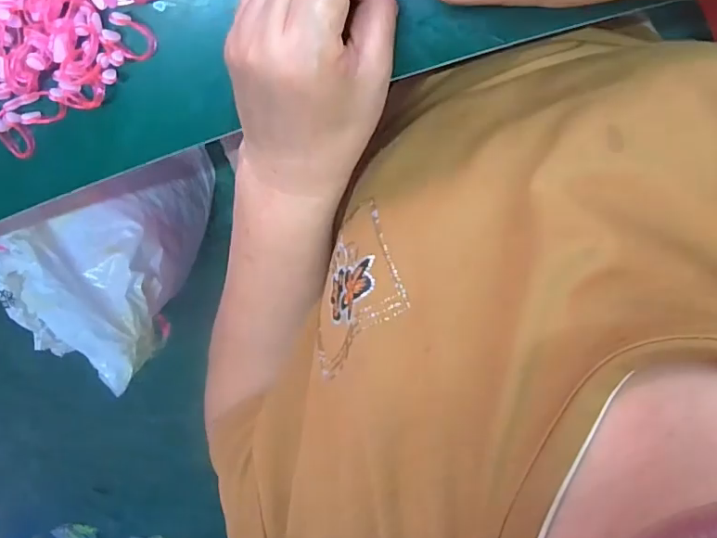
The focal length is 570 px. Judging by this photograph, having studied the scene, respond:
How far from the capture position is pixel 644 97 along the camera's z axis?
0.704 feet

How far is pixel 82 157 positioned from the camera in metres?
0.35

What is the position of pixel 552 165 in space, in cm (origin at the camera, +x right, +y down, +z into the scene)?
(8.2, -4.3, 23.0)

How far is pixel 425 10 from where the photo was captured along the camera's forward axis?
291mm

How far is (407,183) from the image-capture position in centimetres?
27.7

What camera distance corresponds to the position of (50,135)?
13.42 inches

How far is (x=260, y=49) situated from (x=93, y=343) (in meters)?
0.65

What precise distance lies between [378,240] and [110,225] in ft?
2.21

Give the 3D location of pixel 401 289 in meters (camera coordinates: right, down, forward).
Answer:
(0.019, 0.009, 0.247)

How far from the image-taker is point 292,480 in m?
0.25

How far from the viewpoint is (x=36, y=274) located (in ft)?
2.37

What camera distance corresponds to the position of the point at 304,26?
0.734ft

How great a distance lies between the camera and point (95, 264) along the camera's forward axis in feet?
2.61

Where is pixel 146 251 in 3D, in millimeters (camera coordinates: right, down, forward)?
(-333, -20, 856)
